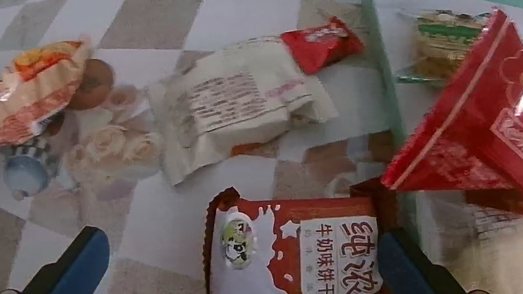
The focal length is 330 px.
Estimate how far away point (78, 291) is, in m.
0.080
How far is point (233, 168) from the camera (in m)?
0.155
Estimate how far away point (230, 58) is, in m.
0.162
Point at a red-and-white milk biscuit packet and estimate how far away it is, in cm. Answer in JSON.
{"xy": [293, 253], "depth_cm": 11.1}
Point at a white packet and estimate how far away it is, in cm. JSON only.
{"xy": [240, 106], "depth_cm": 14.9}
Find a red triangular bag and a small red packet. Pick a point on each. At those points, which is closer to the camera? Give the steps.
Red triangular bag: at (487, 127), depth: about 8.2 cm
Small red packet: at (322, 42), depth: about 16.4 cm
Depths: 8.2 < 16.4
Answer: red triangular bag
